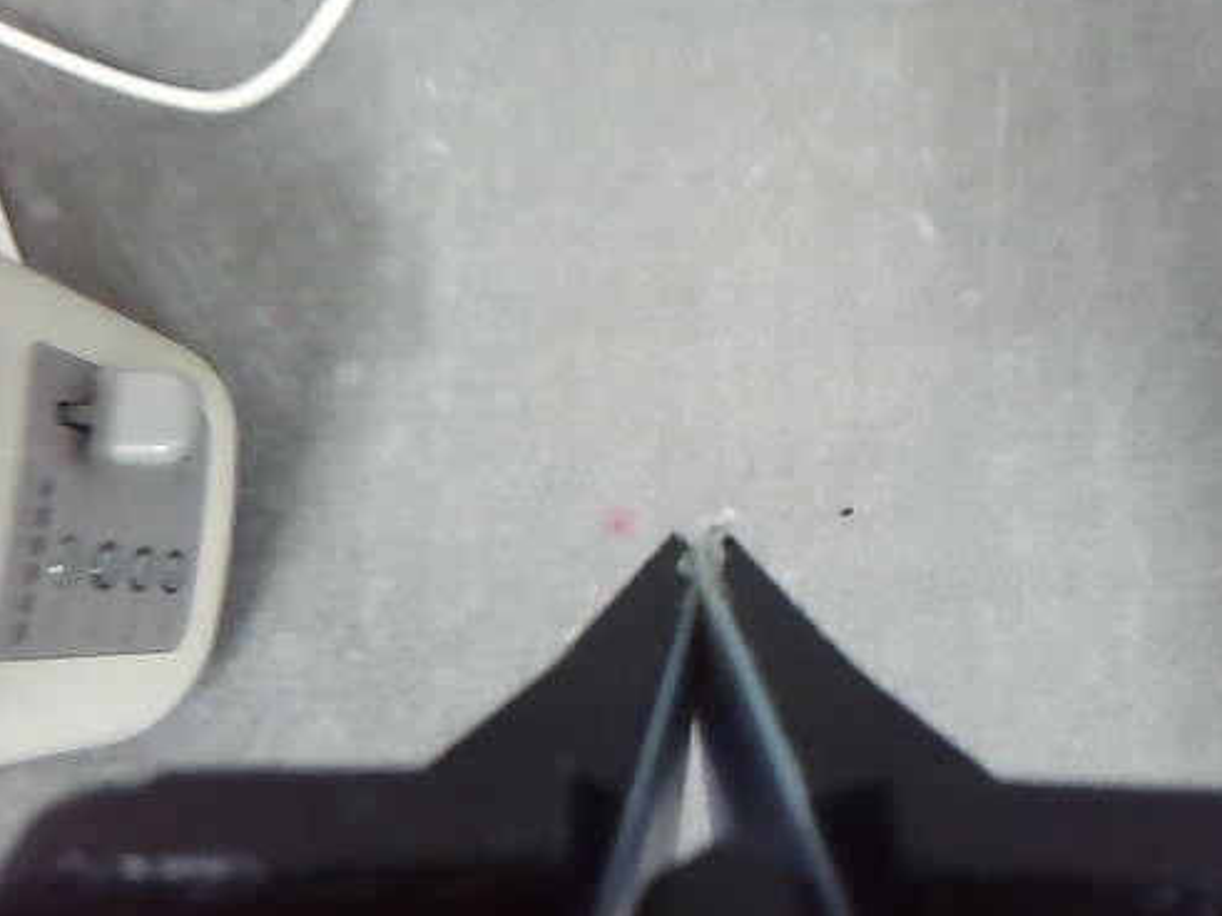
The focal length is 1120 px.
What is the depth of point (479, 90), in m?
0.487
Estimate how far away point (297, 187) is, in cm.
47.5
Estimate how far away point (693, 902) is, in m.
0.088
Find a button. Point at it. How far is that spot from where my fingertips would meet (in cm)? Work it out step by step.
Where the fingertips would meet: pixel (722, 611), depth ~ 12.3 cm
Button: pixel (140, 414), depth ~ 31.5 cm
Forward = object depth - fingertip depth = 31.5 - 12.3 = 19.2 cm
Right of the fingertips ~ -16.1 cm
Down from the fingertips ~ -0.9 cm
Distance = sqrt(forward**2 + right**2 + down**2) = sqrt(19.2**2 + (-16.1)**2 + (-0.9)**2) = 25.1 cm
